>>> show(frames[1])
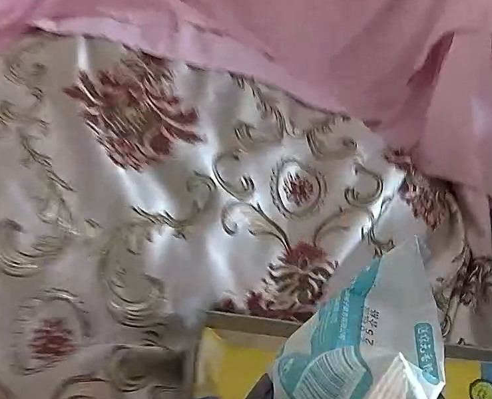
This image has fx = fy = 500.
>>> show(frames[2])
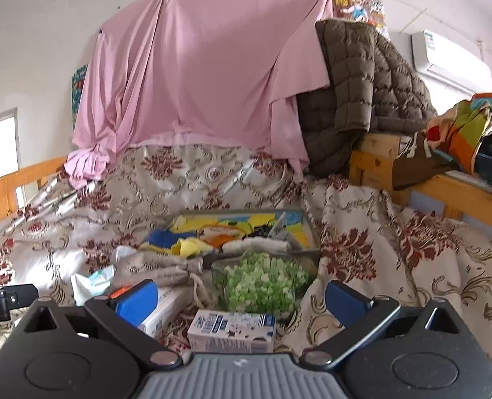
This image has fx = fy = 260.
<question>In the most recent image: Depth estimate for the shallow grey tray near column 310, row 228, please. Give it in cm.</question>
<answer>approximately 57.9 centimeters</answer>
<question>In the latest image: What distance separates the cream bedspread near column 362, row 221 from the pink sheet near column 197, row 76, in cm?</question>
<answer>approximately 98.9 centimeters</answer>
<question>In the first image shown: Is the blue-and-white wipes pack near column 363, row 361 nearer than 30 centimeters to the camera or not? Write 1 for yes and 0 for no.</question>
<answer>1</answer>
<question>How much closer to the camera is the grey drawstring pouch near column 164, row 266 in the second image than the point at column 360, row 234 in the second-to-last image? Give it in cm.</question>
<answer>10.8 centimeters</answer>
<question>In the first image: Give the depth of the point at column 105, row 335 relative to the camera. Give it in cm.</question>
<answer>approximately 34.8 centimeters</answer>
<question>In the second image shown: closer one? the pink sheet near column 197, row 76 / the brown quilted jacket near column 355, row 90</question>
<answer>the brown quilted jacket</answer>
